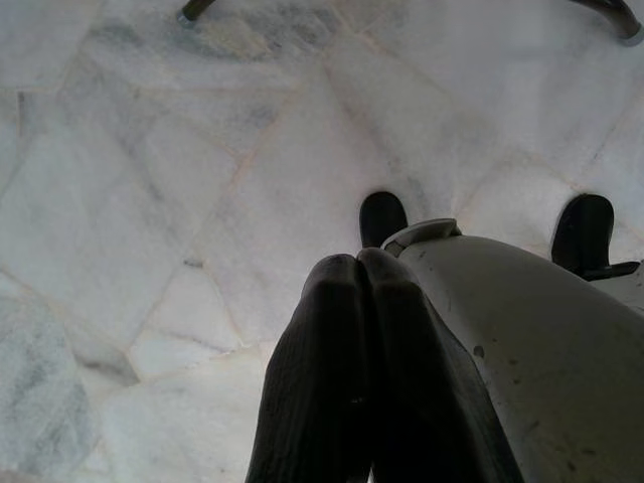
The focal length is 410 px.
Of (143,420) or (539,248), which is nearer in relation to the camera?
(539,248)

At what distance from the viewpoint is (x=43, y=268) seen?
70.3 cm

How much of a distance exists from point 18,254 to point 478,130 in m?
0.781

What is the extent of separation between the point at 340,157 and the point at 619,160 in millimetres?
407

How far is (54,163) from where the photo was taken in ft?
2.227

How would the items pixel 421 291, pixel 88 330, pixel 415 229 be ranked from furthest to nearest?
pixel 88 330
pixel 415 229
pixel 421 291

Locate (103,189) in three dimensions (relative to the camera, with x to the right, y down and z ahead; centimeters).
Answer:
(-36.6, -8.1, 67.5)

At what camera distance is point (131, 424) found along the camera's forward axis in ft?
2.375

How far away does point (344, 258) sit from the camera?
0.090m

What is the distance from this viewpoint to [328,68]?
2.030 feet

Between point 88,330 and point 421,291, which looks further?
point 88,330

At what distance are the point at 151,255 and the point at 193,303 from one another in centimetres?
10.6

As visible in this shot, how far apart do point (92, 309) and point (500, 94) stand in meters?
0.741

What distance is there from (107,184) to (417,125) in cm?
50.3

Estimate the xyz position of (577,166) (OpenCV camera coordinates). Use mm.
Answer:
(369, -107, 608)

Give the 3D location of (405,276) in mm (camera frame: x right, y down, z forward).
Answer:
(15, 7, 79)

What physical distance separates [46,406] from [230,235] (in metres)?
0.468

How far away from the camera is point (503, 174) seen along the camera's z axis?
0.617 m

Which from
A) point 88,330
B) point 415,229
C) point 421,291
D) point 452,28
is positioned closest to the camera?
point 421,291

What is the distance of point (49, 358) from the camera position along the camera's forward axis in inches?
28.49

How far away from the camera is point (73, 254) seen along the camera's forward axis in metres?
0.694

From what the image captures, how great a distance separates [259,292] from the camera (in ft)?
2.198
